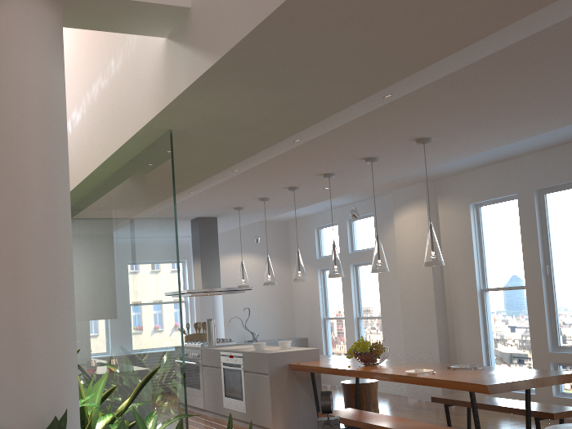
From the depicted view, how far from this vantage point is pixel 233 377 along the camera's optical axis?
807 cm

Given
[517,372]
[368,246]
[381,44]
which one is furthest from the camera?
[368,246]

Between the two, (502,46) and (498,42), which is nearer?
(498,42)

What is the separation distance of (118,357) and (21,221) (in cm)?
233

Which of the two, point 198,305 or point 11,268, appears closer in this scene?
point 11,268

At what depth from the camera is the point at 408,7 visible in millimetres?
2424

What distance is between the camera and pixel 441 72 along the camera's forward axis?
12.1 feet

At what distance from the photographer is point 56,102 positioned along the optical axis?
2789 mm

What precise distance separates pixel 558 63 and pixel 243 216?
20.4 ft

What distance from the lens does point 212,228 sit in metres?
9.58

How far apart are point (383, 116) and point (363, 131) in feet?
1.31

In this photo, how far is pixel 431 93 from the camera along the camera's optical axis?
4.42 metres

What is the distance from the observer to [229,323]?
11.8 metres

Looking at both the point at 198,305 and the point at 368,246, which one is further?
the point at 198,305

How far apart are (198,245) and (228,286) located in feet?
8.07

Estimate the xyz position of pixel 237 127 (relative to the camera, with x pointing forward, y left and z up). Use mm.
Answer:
(3851, 258, 457)

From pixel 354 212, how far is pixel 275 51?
623 centimetres

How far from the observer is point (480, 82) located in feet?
14.0

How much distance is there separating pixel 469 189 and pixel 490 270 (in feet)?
3.17

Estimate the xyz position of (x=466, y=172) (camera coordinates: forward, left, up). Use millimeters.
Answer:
(8520, -2100, 490)

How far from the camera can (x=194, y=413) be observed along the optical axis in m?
9.06

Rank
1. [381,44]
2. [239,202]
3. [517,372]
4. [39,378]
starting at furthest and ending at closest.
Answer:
[239,202]
[517,372]
[381,44]
[39,378]

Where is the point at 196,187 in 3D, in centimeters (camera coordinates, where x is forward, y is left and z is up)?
(602, 74, 22)
